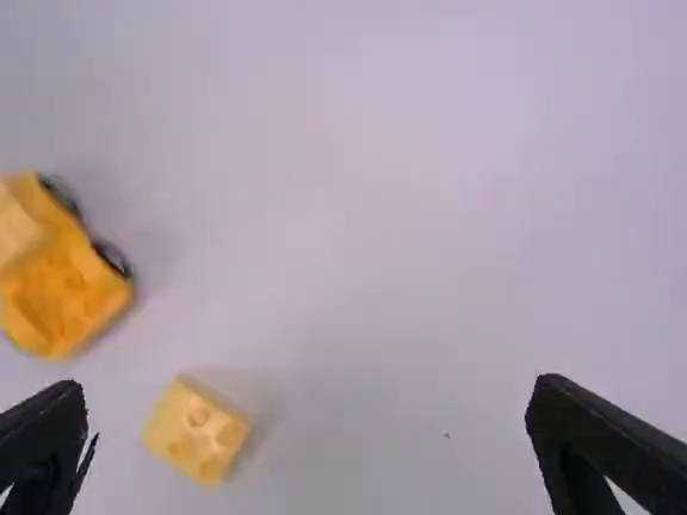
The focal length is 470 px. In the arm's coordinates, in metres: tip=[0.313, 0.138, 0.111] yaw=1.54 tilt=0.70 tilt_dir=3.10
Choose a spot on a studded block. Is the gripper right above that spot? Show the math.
Studded block: at (196, 429)
Going straight down, the gripper lands at: (309, 374)
Gap right in the image ≈ -0.053 m
Gap up in the image ≈ -0.025 m
Image right, in the arm's axes = (cos(yaw), sin(yaw)) = (cos(1.54), sin(1.54)) = (0.031, 1.000)
Image up, in the arm's axes = (-sin(yaw), cos(yaw)) = (-1.000, 0.031)
Move = gap right × image right + gap up × image up = -0.053 × (0.031, 1.000) + (-0.025) × (-1.000, 0.031) = (0.023, -0.054) m
Target = tip + move = (0.313, 0.138) + (0.023, -0.054) = (0.336, 0.084) m
Distance to move = √(0.023² + (-0.054)²) = 0.059 m
Lined up (within 0.02 m)? 0.059 ≥ 0.02, so no
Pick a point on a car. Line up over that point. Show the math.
Car: at (56, 283)
Going straight down, the gripper lands at: (309, 374)
Gap right in the image ≈ -0.125 m
Gap up in the image ≈ 0.044 m
Image right, in the arm's axes = (cos(yaw), sin(yaw)) = (cos(1.54), sin(1.54)) = (0.031, 1.000)
Image up, in the arm's axes = (-sin(yaw), cos(yaw)) = (-1.000, 0.031)
Move = gap right × image right + gap up × image up = -0.125 × (0.031, 1.000) + 0.044 × (-1.000, 0.031) = (-0.048, -0.124) m
Target = tip + move = (0.313, 0.138) + (-0.048, -0.124) = (0.265, 0.014) m
Distance to move = √((-0.048)² + (-0.124)²) = 0.133 m
Lined up already (within 0.02 m)? 0.133 ≥ 0.02, so no
